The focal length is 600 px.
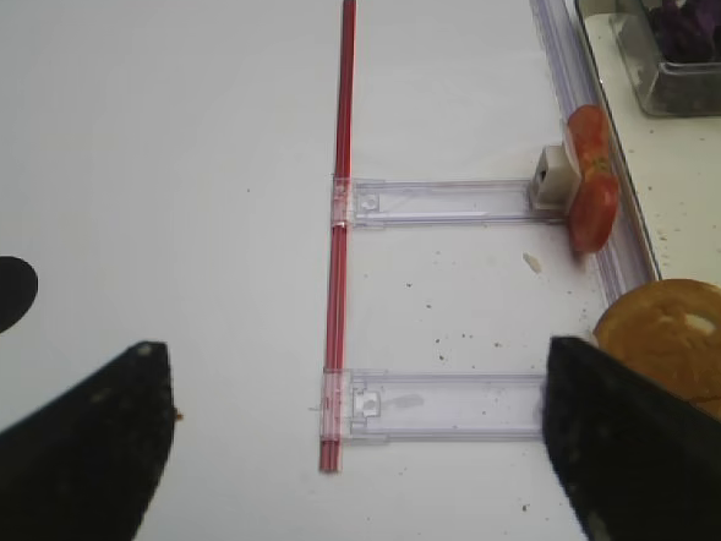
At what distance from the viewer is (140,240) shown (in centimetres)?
40.4

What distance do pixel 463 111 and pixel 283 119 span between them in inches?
5.38

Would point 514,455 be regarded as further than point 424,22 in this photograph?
No

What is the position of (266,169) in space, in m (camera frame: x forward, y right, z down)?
(0.430, -0.068, -0.073)

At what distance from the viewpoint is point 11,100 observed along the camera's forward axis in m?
0.481

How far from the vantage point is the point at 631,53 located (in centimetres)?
45.5

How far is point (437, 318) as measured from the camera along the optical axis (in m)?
0.363

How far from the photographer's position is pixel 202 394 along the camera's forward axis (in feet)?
1.138

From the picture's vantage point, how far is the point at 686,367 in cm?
28.8

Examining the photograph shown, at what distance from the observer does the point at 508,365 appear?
34.6 cm

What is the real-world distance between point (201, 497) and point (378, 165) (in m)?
0.240

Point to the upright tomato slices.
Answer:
[589, 185]

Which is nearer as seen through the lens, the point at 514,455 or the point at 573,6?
the point at 514,455

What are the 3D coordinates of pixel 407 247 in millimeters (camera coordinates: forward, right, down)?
(390, 30, -15)

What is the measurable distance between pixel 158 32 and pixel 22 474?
1.702 ft

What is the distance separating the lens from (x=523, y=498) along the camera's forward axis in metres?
0.311

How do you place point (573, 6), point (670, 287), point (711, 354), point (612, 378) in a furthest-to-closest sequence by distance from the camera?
point (573, 6) → point (670, 287) → point (711, 354) → point (612, 378)

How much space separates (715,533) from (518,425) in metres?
0.268
